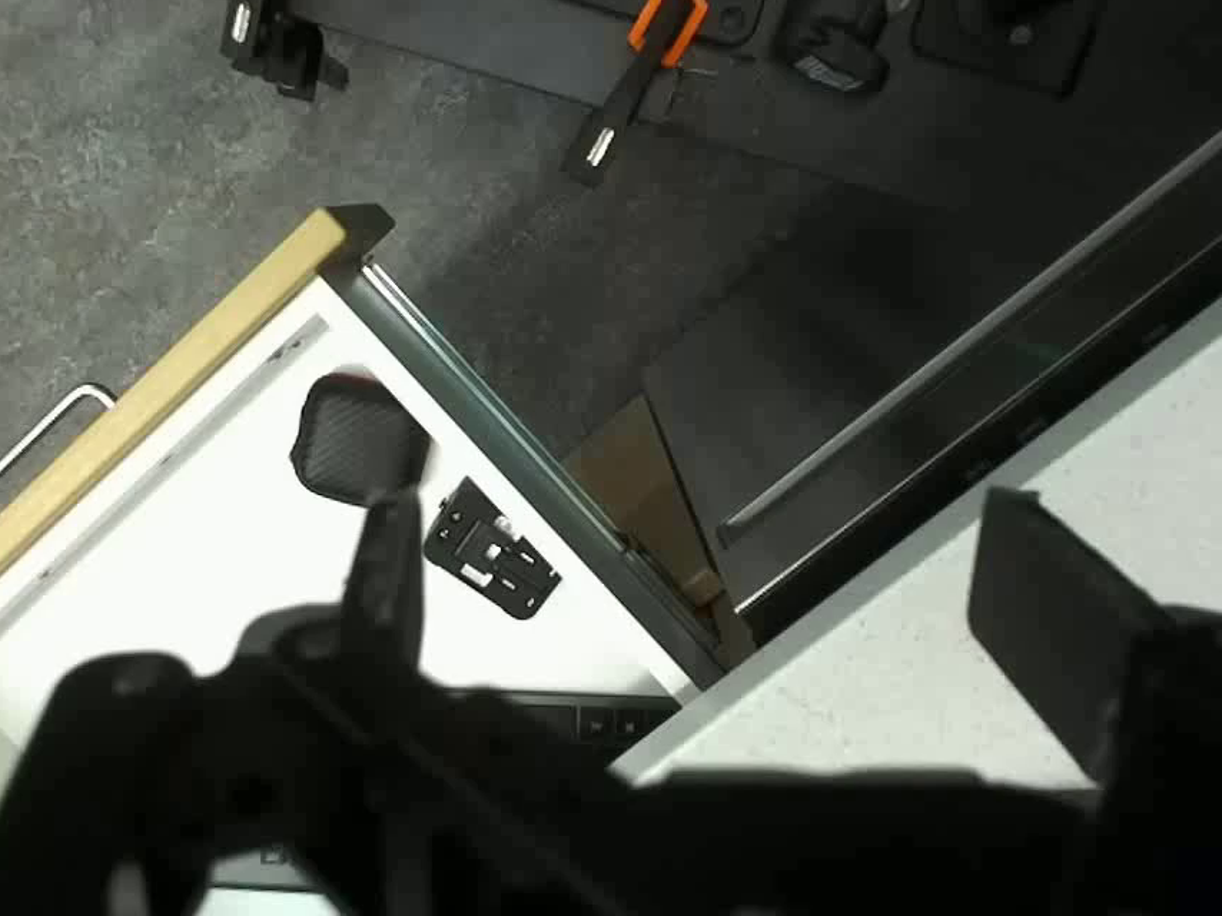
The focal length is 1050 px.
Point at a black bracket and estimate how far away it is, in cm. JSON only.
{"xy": [480, 553], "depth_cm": 57.9}
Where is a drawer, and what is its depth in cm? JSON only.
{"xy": [168, 538], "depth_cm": 63.2}
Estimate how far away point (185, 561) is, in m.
0.635
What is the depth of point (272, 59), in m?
0.558
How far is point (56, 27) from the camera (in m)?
1.295
